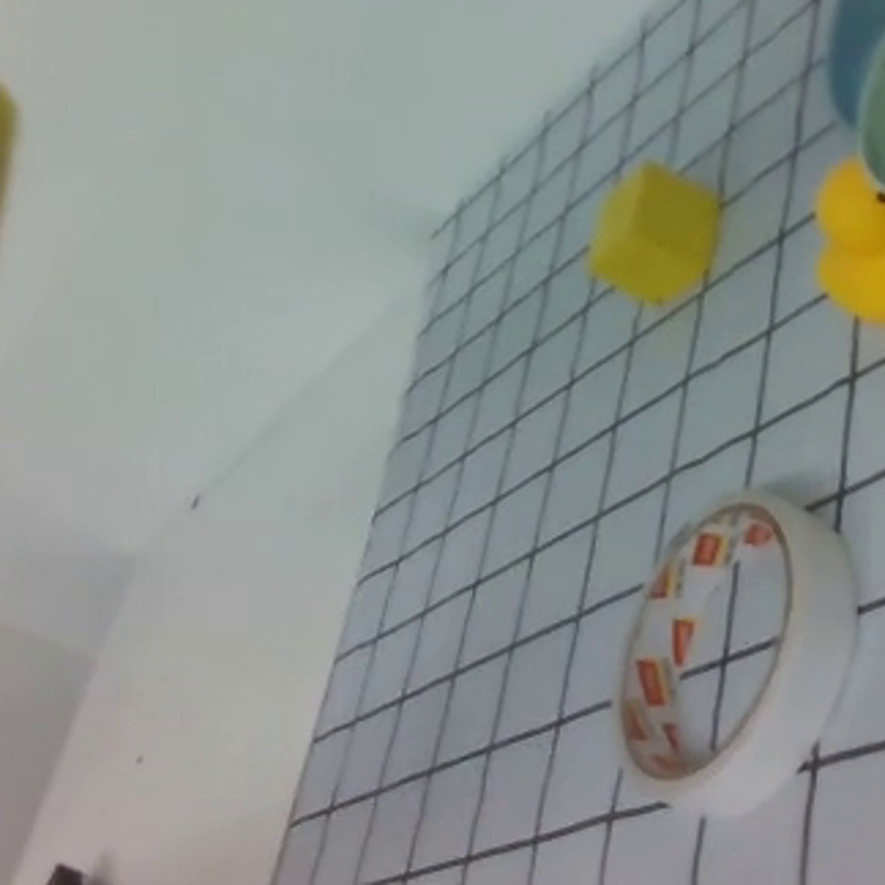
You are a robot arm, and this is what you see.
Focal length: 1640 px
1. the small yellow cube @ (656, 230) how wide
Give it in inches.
around 1.7 inches
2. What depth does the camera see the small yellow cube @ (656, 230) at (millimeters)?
around 568 millimeters
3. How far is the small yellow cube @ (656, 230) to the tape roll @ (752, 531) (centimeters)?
around 13.7 centimeters
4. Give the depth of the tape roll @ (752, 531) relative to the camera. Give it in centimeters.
around 46.1 centimeters
